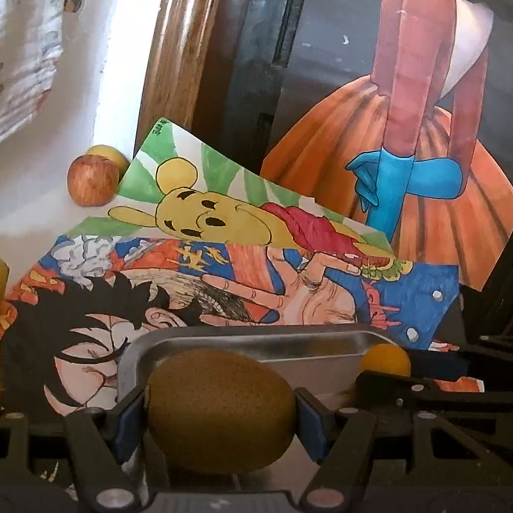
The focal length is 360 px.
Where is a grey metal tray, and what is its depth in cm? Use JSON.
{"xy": [320, 359], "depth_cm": 23.8}
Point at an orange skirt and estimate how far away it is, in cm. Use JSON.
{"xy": [467, 230], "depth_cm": 64.2}
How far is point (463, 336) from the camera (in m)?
0.266
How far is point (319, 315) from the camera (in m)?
0.271
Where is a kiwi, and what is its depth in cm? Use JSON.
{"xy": [221, 413], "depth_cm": 12.3}
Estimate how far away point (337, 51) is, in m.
0.512
